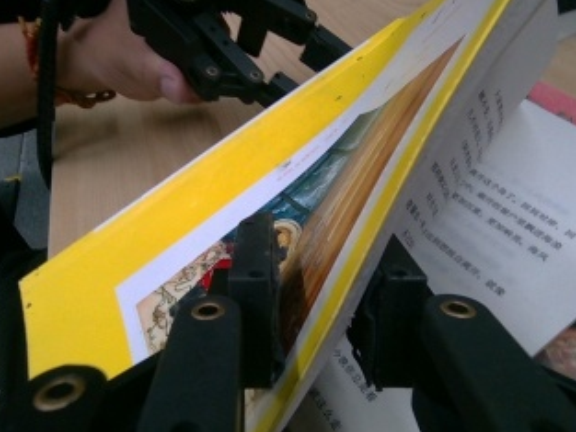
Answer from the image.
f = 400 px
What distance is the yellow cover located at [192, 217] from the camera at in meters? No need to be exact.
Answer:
0.16 m
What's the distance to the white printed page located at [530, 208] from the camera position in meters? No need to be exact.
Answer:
0.21 m
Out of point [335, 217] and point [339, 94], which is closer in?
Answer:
point [335, 217]
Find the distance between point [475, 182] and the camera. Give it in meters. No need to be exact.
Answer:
0.22 m
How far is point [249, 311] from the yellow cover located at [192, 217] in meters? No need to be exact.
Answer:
0.10 m
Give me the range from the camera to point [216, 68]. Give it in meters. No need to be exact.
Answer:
0.21 m
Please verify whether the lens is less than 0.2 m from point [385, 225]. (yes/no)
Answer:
yes
